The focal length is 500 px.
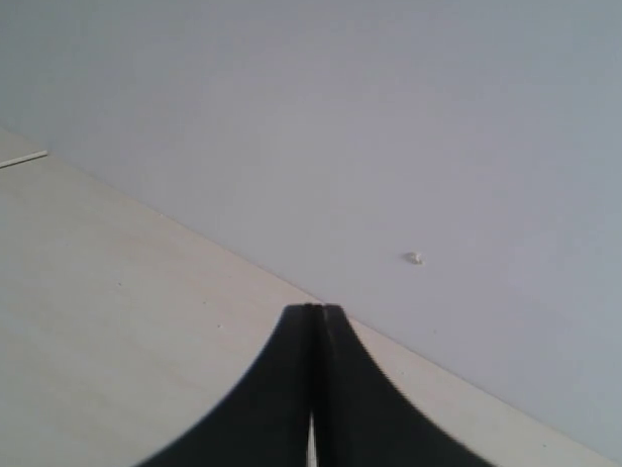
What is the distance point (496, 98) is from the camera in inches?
21.89

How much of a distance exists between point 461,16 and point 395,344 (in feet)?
1.426

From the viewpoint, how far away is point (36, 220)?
545mm

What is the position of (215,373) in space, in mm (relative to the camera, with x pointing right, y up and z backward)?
(-89, -130, -475)

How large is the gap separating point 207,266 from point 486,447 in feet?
1.302

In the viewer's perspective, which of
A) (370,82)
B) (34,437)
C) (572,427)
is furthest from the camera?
(572,427)

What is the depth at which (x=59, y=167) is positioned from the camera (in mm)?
679

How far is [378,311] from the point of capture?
27.60 inches

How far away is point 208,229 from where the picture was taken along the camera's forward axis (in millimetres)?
692

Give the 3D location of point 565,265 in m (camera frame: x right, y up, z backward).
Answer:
(0.317, -0.039, -0.625)

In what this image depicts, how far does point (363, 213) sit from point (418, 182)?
82mm

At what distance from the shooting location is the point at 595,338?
0.660 m

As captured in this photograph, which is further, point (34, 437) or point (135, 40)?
point (135, 40)

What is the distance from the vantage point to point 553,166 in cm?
57.7

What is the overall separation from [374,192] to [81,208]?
0.362m

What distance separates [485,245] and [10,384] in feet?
1.701

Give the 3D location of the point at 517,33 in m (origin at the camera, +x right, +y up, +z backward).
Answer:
(0.220, 0.213, -0.525)

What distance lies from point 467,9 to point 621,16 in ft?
0.505

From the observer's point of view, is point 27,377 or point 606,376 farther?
point 606,376

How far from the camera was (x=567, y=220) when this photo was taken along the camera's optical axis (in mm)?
601

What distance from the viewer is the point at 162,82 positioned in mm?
615

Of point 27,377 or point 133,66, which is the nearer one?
point 27,377

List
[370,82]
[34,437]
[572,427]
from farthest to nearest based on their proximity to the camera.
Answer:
[572,427]
[370,82]
[34,437]
